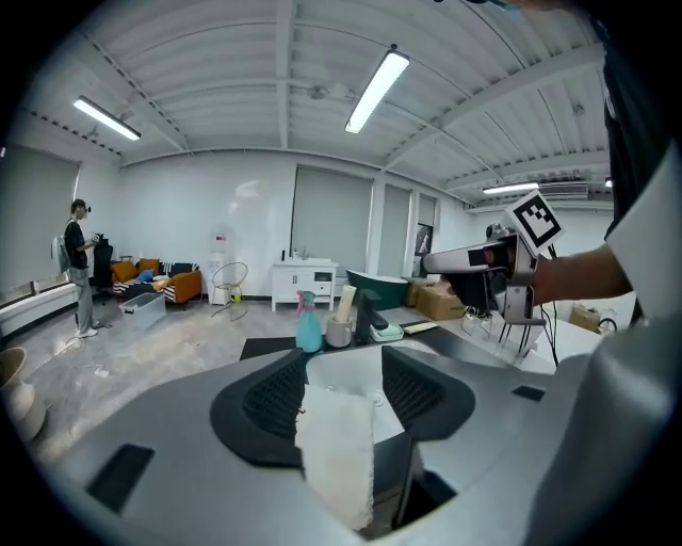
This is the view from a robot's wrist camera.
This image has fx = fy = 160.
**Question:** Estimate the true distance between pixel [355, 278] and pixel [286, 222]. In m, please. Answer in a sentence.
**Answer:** My estimate is 1.51 m.

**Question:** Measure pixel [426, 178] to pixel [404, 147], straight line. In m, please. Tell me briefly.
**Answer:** About 1.19 m, straight-line.

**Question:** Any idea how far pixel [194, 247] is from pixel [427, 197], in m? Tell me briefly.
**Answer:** Somewhere around 4.97 m.

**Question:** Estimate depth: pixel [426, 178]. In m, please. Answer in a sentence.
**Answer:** Pixel [426, 178] sits about 2.95 m away.

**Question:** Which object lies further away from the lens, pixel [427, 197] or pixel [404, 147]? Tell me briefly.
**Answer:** Looks like pixel [427, 197].

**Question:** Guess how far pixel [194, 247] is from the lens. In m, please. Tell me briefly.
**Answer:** Roughly 2.15 m from the viewpoint.

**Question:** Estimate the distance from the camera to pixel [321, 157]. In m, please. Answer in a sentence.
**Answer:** It's 2.57 m away.

